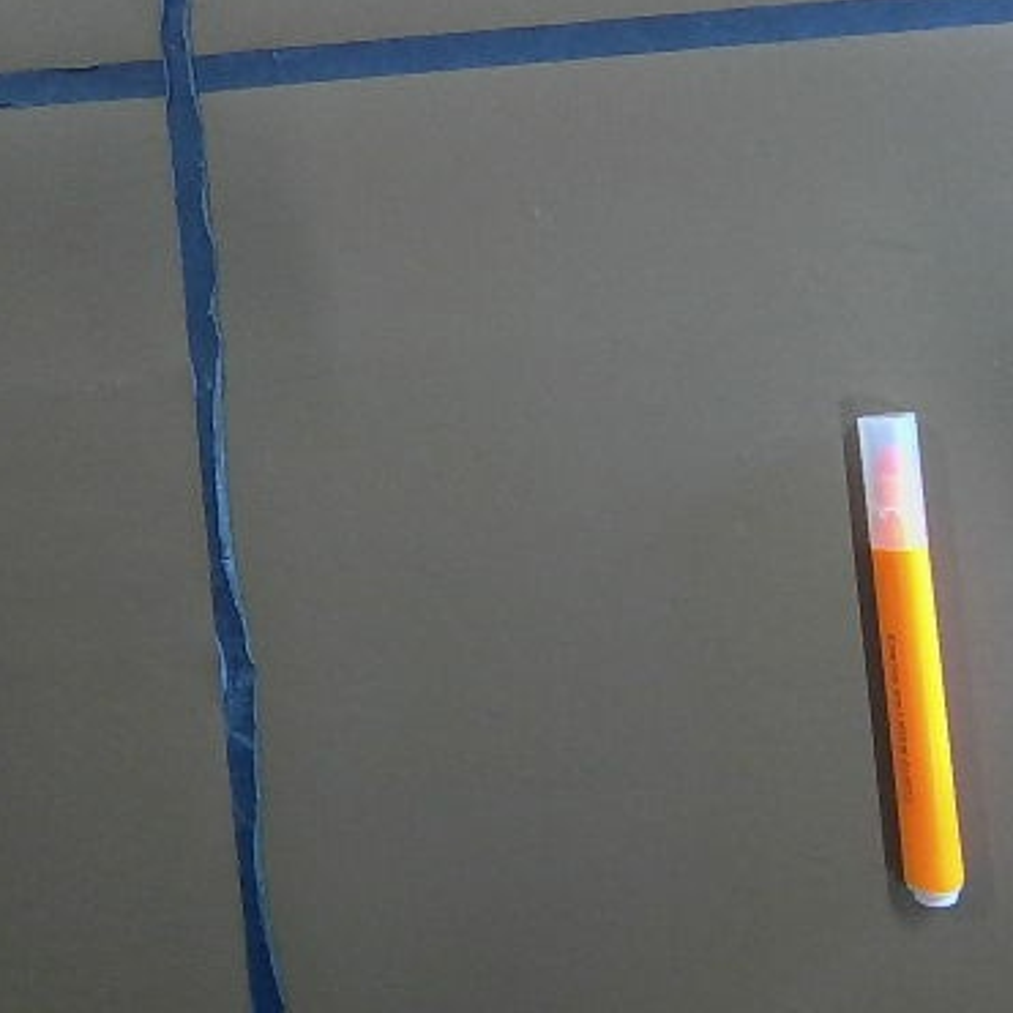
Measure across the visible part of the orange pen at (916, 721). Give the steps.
True size ≈ 13.4 cm
Edge pixels: (885, 417), (936, 906)
Size in the image = √((936 - 885)² + (906 - 417)²) = 492 px
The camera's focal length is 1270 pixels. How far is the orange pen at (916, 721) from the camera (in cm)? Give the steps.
Depth = focal length × true size / size in the image = 1270 × 13.4 / 492 = 34.6 cm
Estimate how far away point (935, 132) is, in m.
0.351
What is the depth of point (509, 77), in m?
0.347
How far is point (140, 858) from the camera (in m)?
0.345
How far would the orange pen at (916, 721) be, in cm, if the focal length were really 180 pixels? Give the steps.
Depth = focal length × true size / size in the image = 180 × 13.4 / 492 = 4.9 cm
